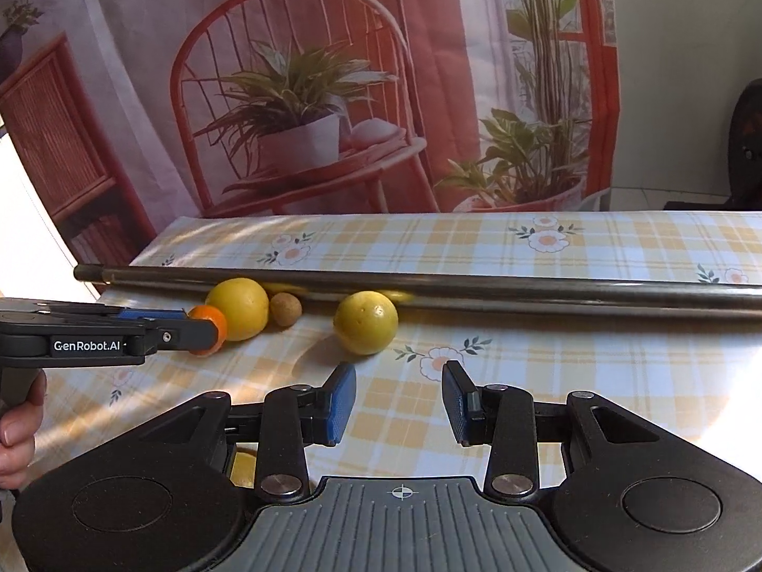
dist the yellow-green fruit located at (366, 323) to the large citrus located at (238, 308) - 11.3 cm
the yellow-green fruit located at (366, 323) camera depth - 27.4 cm
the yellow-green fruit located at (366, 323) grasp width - 4.8 cm
